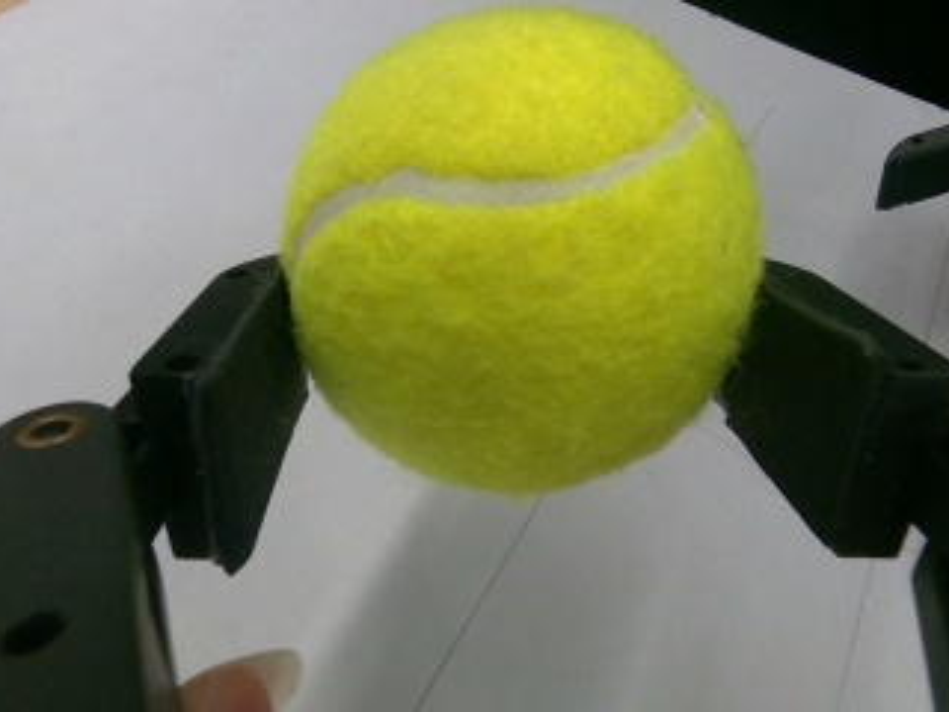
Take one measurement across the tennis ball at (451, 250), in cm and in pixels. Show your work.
Real size ≈ 5.3 cm
Edge pixels: (283, 250), (760, 250)
Apparent size = 760 − 283 = 477 px
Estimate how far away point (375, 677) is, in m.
0.16
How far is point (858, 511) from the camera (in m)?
0.07
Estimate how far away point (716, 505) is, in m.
0.20
